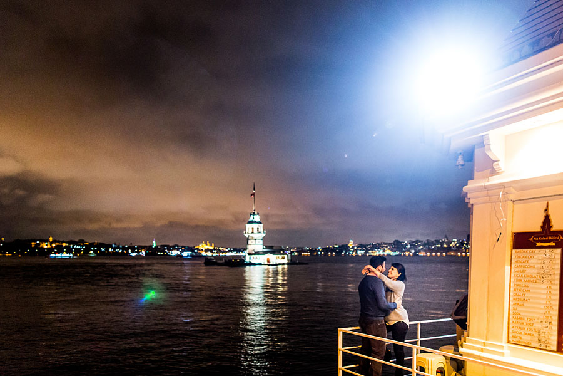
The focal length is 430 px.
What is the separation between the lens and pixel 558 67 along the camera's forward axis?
5.39m

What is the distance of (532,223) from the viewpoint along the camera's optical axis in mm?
5984

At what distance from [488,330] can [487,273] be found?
83cm

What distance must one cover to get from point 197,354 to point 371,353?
22.4 metres

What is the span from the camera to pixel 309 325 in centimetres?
3859

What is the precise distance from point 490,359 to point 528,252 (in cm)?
165

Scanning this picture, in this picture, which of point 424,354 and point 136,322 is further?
point 136,322

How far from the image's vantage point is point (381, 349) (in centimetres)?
816

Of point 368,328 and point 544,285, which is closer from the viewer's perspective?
point 544,285

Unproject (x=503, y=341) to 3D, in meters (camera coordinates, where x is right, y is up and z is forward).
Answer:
(3.16, -2.18, 6.18)

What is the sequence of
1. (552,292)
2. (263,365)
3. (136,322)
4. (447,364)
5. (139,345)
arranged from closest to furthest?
(552,292)
(447,364)
(263,365)
(139,345)
(136,322)

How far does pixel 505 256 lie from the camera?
6.21 m

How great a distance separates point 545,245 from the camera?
19.0ft

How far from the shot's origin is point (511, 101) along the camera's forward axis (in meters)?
6.07

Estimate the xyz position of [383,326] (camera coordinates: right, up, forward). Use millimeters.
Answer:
(1926, -2626, 8219)

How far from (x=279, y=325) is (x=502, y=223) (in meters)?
34.3

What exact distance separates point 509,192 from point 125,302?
57.8m

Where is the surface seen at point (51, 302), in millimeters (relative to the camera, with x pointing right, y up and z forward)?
(-29650, -14805, 55938)

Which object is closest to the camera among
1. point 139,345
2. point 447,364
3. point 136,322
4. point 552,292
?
point 552,292

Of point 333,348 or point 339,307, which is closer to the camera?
point 333,348

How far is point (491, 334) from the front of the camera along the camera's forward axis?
6.37m

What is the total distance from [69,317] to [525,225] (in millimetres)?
47203

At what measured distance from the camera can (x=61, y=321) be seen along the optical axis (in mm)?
41344
